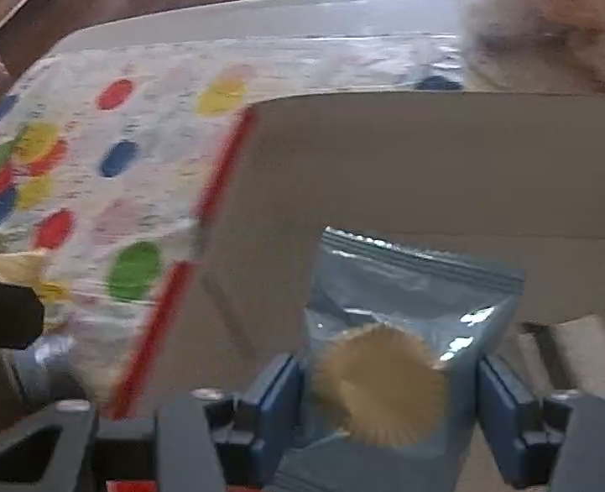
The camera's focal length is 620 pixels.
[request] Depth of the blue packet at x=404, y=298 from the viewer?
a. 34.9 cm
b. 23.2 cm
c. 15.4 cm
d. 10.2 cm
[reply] c
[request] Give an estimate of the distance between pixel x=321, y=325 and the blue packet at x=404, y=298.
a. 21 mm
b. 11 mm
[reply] a
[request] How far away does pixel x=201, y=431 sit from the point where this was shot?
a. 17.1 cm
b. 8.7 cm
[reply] b
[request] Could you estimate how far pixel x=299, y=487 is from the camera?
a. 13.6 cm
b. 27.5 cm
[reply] a
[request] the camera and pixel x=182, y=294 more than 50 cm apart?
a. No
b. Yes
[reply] a
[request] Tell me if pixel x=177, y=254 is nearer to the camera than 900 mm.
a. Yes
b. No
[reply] a
